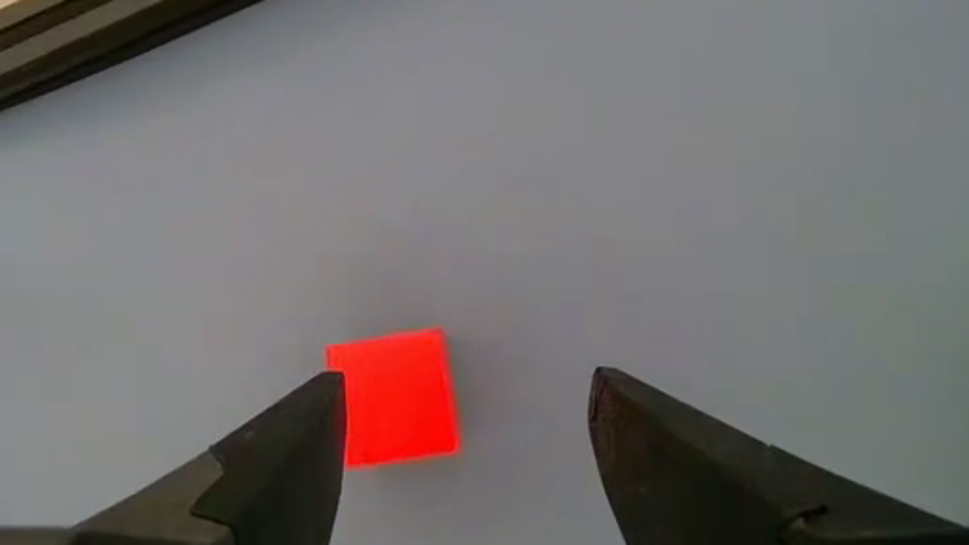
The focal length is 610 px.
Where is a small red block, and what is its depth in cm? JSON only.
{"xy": [397, 399], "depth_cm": 14.9}
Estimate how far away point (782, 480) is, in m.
0.064
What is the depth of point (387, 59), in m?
0.184
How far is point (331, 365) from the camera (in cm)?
15.3
